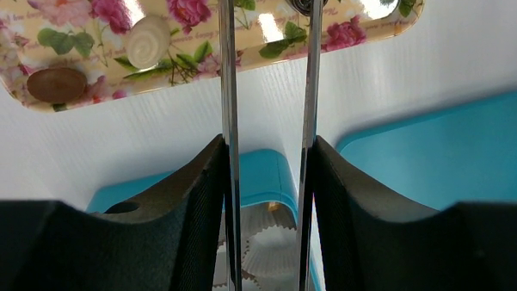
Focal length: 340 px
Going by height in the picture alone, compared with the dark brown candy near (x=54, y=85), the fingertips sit lower.
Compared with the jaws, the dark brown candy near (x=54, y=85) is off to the left.
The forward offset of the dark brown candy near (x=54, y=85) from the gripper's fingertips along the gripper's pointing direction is 7 cm.
